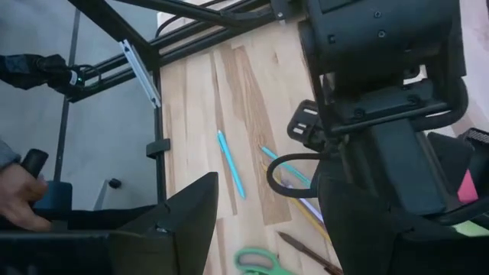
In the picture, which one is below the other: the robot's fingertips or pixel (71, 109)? In the picture, the robot's fingertips are below pixel (71, 109).
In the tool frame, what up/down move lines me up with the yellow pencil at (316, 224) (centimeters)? The TCP, moving up or down in the end effector's frame to center on the yellow pencil at (316, 224), needs to go 20.4 centimeters down.
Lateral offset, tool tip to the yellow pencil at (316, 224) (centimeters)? 10.0 centimeters right, more or less.
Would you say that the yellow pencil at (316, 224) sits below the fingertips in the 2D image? Yes.
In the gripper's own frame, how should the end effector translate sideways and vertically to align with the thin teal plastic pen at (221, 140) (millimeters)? It's 56 millimeters left and 116 millimeters down in the gripper's frame.
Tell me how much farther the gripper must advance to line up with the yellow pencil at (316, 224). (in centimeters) That'd be 21.6 centimeters.
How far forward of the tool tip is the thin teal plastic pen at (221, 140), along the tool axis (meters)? 0.352 meters.
